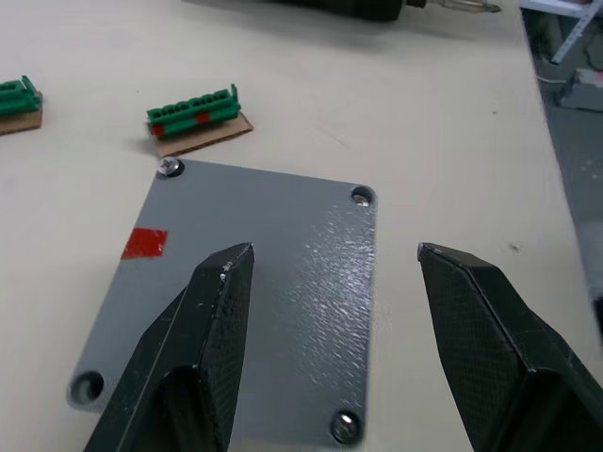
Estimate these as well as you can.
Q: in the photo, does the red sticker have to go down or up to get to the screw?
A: Up
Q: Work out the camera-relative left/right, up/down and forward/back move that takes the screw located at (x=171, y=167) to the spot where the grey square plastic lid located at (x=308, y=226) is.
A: 4.8 centimetres to the right, 2.1 centimetres down, 0.4 centimetres back
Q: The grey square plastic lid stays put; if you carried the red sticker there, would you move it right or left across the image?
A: Right
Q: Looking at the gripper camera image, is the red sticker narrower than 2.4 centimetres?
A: Yep
